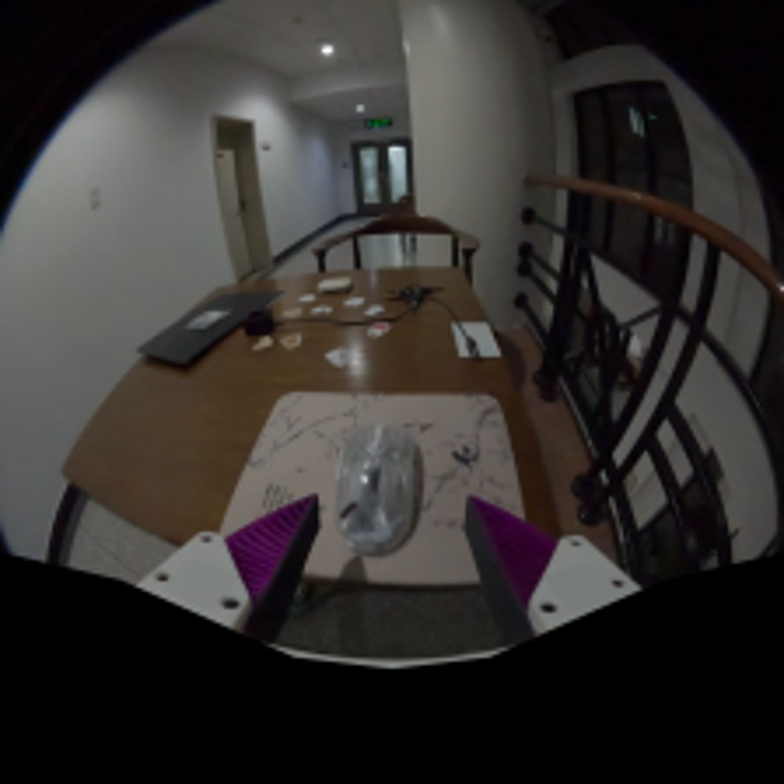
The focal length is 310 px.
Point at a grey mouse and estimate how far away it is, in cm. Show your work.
Position in the image: (379, 474)
Edge pixels: (337, 491), (418, 491)
Span in pixels = 418 - 337 = 81 px
Actual span ≈ 6.5 cm
Distance from the camera = focal length · actual span / span in pixels = 310 · 6.5 / 81 = 24.9 cm
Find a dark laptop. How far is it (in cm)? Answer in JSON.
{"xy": [187, 341], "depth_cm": 50.2}
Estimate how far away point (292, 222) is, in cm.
397.0
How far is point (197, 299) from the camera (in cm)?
227.4
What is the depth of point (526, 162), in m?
1.071
